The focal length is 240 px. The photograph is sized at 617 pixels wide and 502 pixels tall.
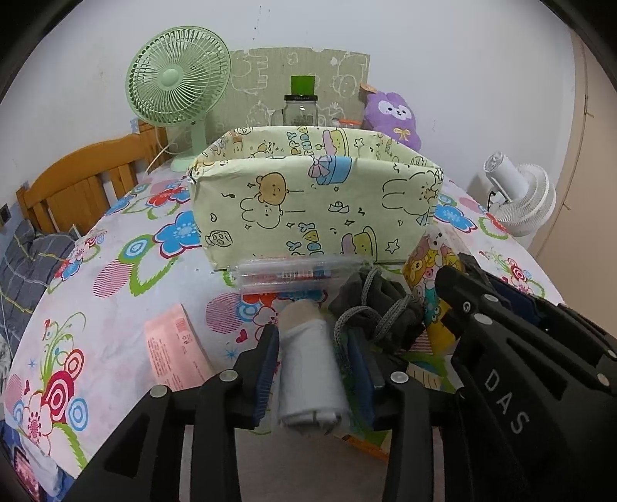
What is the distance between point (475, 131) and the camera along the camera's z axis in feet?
1.825

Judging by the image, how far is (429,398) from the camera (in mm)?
68

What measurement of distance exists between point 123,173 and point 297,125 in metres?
0.557

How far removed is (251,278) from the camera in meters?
0.173

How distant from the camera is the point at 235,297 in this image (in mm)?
183

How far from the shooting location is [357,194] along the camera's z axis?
163mm

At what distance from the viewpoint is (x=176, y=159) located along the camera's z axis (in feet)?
1.469

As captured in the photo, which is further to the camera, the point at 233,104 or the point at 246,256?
the point at 233,104

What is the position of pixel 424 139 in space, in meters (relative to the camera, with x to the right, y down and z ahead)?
(0.349, -0.400, 0.591)

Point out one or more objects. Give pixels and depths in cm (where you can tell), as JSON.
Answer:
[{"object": "clear flat pack", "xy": [297, 272]}, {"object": "dark grey drawstring pouch", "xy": [378, 304], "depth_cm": 13.6}, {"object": "pink packet", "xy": [176, 355], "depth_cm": 13.1}, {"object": "glass jar", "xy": [301, 110]}, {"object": "green fan", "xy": [179, 85]}, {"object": "wooden chair", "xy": [80, 178]}]

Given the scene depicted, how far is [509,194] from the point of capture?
52.9 centimetres

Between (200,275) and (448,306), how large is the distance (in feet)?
0.648

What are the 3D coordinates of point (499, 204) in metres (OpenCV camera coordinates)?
(0.614, -0.215, 0.569)

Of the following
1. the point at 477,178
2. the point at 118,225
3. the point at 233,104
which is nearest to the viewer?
the point at 118,225

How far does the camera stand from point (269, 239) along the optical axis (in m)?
0.181

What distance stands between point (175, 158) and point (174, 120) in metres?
0.136

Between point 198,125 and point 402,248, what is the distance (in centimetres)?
49.9

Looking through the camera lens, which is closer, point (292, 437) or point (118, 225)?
point (292, 437)
